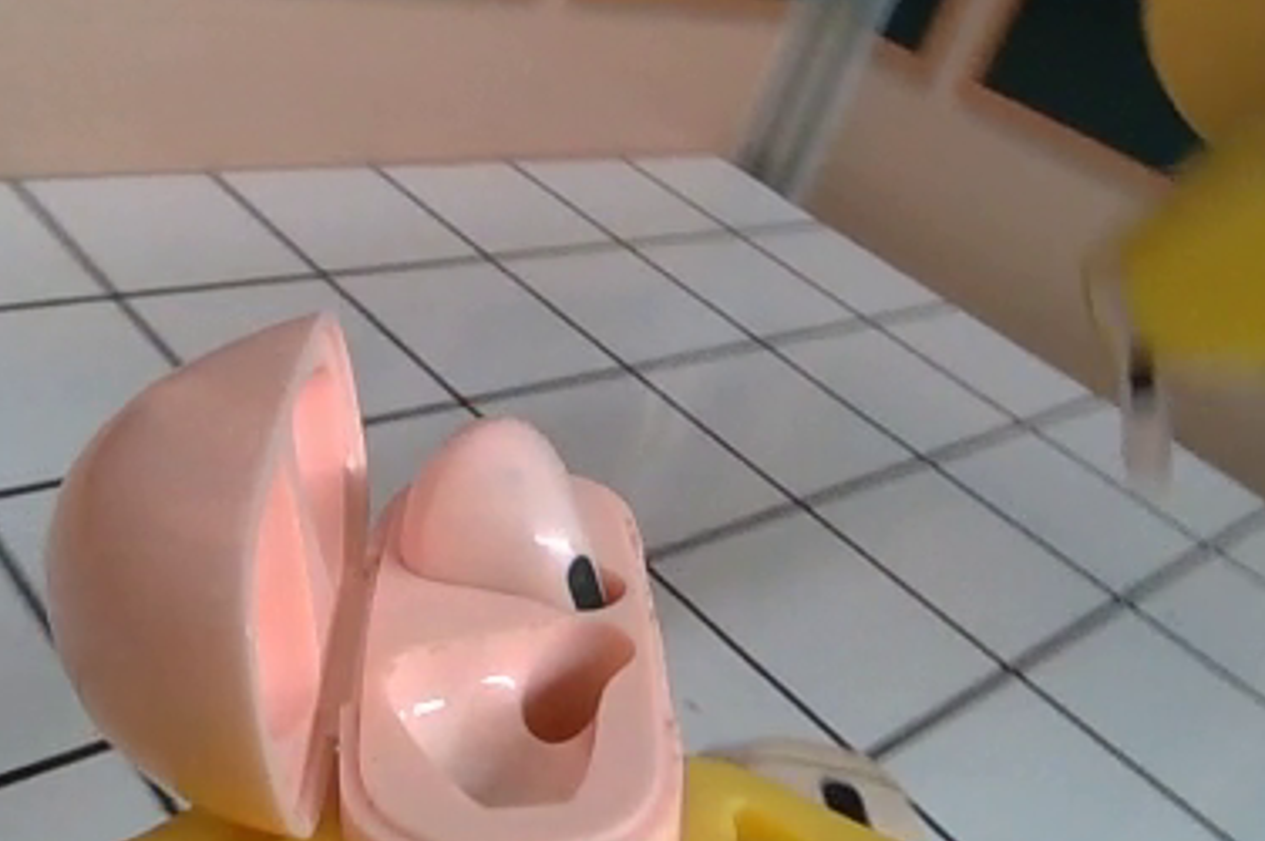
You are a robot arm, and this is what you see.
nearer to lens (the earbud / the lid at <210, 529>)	the lid
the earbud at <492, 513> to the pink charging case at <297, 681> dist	0.02 meters
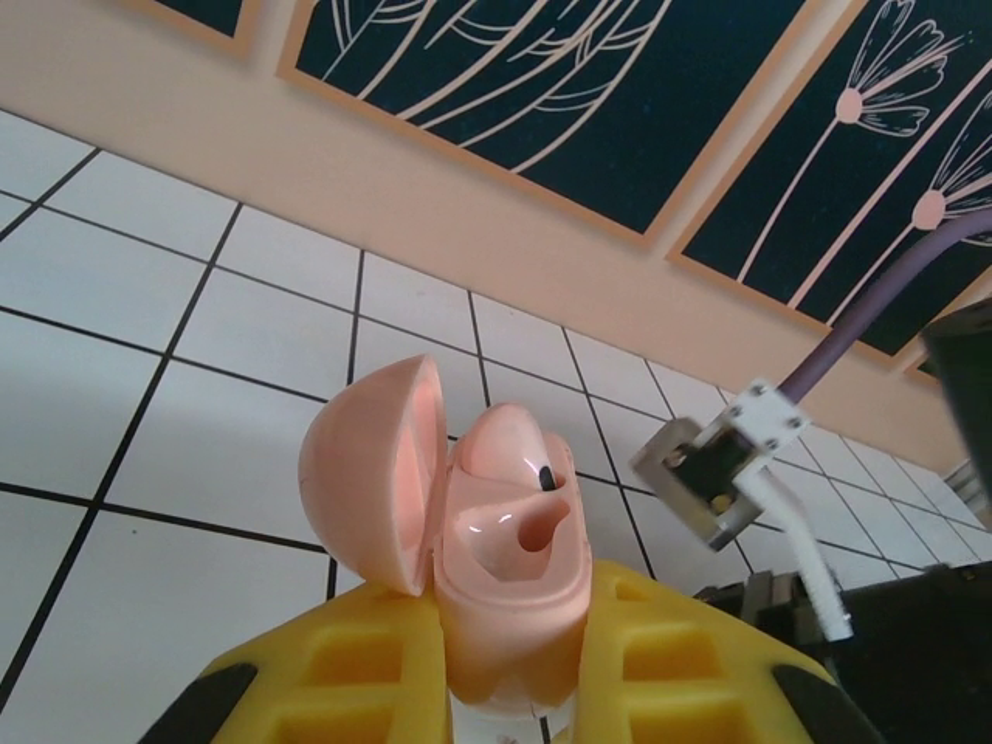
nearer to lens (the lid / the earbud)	the lid
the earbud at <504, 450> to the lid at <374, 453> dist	0.03 meters
